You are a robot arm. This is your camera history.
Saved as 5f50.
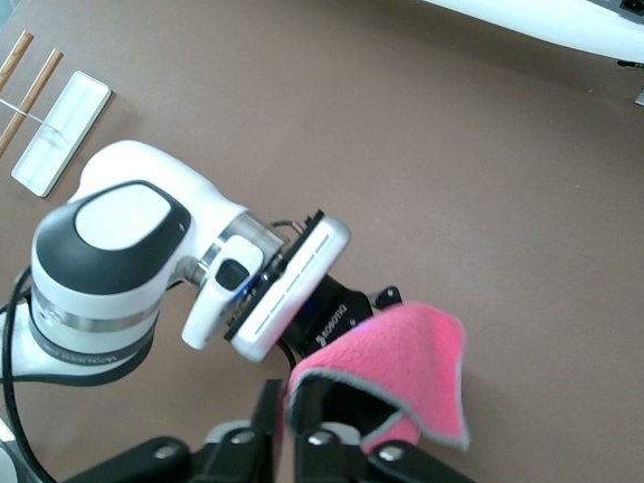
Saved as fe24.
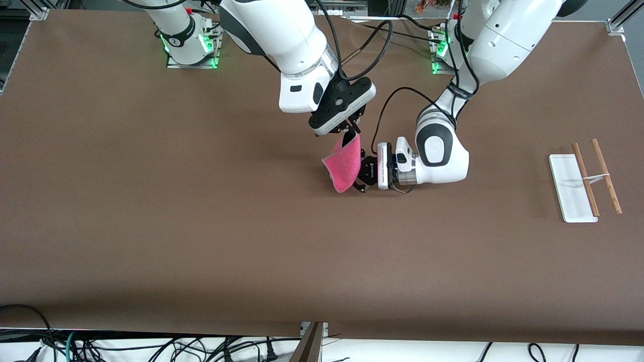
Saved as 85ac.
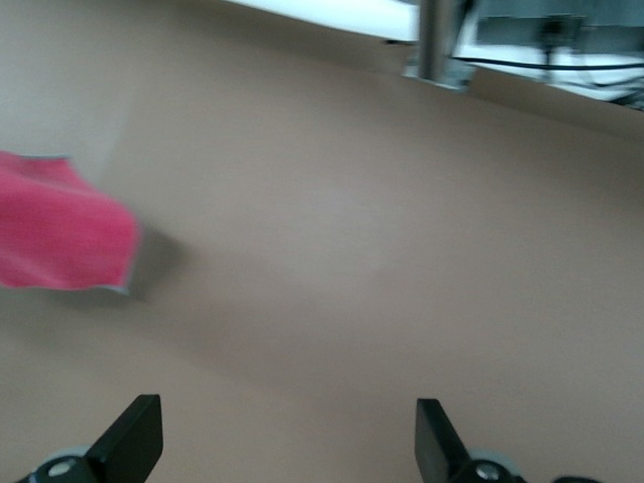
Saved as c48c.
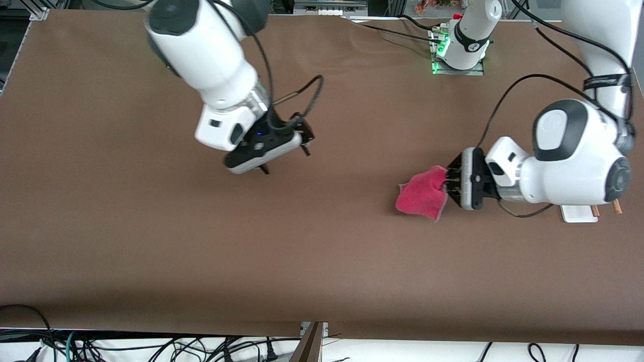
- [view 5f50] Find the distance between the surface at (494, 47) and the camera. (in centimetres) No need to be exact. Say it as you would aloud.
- Sixty centimetres.
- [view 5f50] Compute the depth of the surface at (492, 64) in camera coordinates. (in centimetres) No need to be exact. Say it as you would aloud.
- Sixty centimetres.
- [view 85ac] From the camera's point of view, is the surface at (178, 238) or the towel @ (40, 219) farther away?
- The surface at (178, 238).
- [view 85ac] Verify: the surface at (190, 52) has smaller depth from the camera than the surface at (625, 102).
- No.
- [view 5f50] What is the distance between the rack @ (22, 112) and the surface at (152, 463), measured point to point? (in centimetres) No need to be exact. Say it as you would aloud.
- Eighty-three centimetres.
